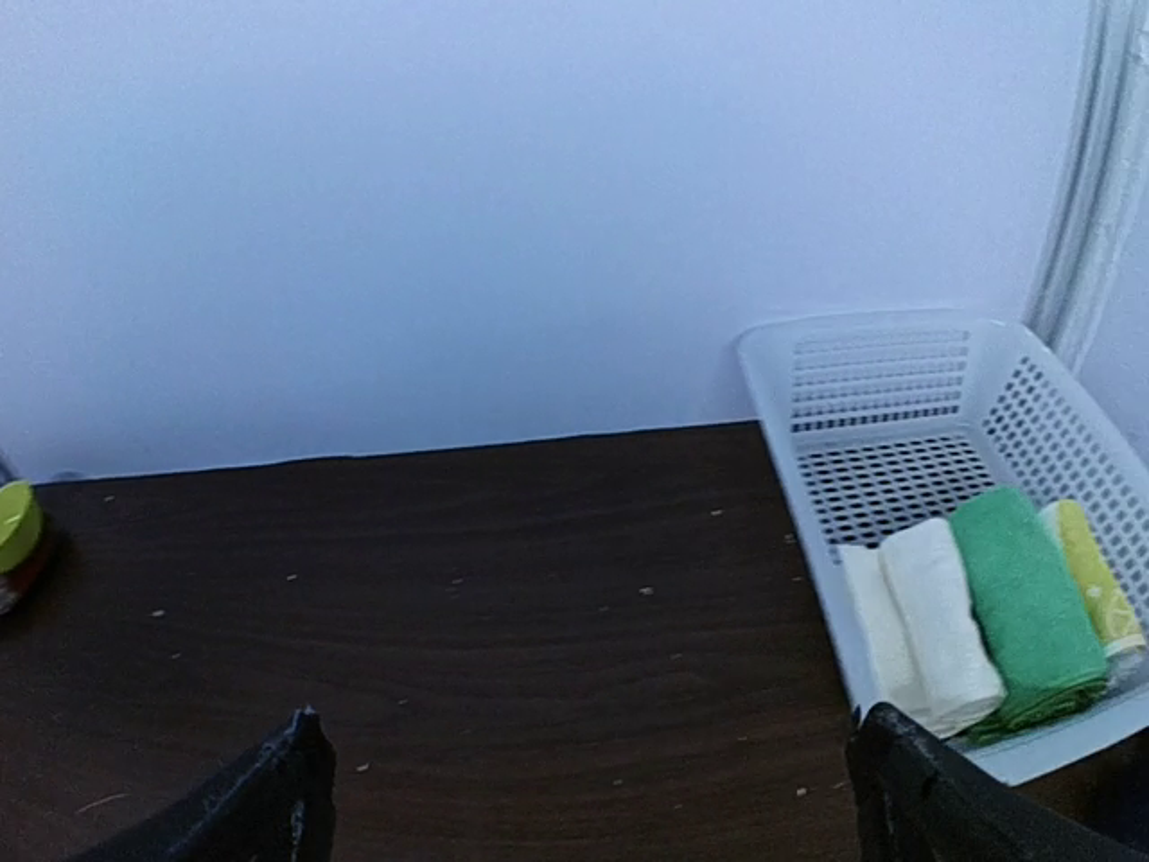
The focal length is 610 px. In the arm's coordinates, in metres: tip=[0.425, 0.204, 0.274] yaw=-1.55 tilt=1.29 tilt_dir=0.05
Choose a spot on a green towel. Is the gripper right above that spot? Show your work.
Green towel: pixel (1047, 654)
Where the gripper would land: below the image
Offset right in the image: about 0.237 m
Offset up in the image: about 0.078 m
Image right, in the arm's axes = (cos(yaw), sin(yaw)) = (cos(-1.55), sin(-1.55)) = (0.021, -1.000)
Image up, in the arm's axes = (-sin(yaw), cos(yaw)) = (1.000, 0.021)
Move = offset right * image right + offset up * image up = 0.237 * (0.021, -1.000) + 0.078 * (1.000, 0.021) = (0.083, -0.235) m
New position = tip + move = (0.425, 0.204) + (0.083, -0.235) = (0.508, -0.031) m
Distance to move = sqrt(0.083^2 + (-0.235)^2) = 0.249 m
Lined up (within 0.02 m)? 0.249 >= 0.02, so no
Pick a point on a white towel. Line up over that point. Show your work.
White towel: pixel (923, 566)
Where the gripper would land: below the image
Offset right in the image: about 0.184 m
Offset up in the image: about 0.161 m
Image right, in the arm's axes = (cos(yaw), sin(yaw)) = (cos(-1.55), sin(-1.55)) = (0.021, -1.000)
Image up, in the arm's axes = (-sin(yaw), cos(yaw)) = (1.000, 0.021)
Move = offset right * image right + offset up * image up = 0.184 * (0.021, -1.000) + 0.161 * (1.000, 0.021) = (0.165, -0.181) m
New position = tip + move = (0.425, 0.204) + (0.165, -0.181) = (0.590, 0.023) m
Distance to move = sqrt(0.165^2 + (-0.181)^2) = 0.245 m
Lined up already (within 0.02 m)? 0.245 >= 0.02, so no
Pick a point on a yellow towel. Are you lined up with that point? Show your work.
Yellow towel: pixel (1087, 552)
Where the gripper would land: below the image
Offset right in the image: about 0.305 m
Offset up in the image: about 0.138 m
Image right, in the arm's axes = (cos(yaw), sin(yaw)) = (cos(-1.55), sin(-1.55)) = (0.021, -1.000)
Image up, in the arm's axes = (-sin(yaw), cos(yaw)) = (1.000, 0.021)
Move = offset right * image right + offset up * image up = 0.305 * (0.021, -1.000) + 0.138 * (1.000, 0.021) = (0.144, -0.302) m
New position = tip + move = (0.425, 0.204) + (0.144, -0.302) = (0.569, -0.098) m
Distance to move = sqrt(0.144^2 + (-0.302)^2) = 0.335 m
Lined up (within 0.02 m)? 0.335 >= 0.02, so no
